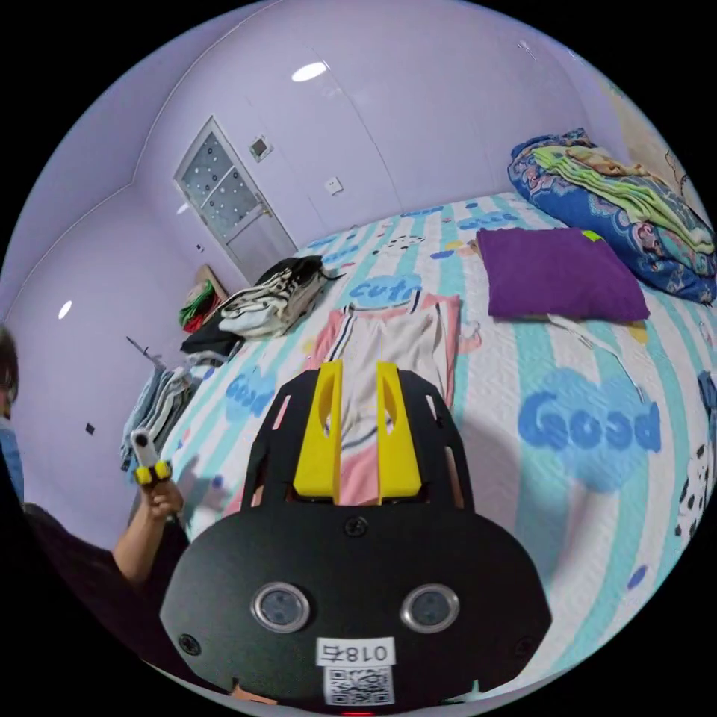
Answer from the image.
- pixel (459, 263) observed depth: 410 mm
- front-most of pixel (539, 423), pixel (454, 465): pixel (454, 465)
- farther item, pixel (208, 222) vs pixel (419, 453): pixel (208, 222)
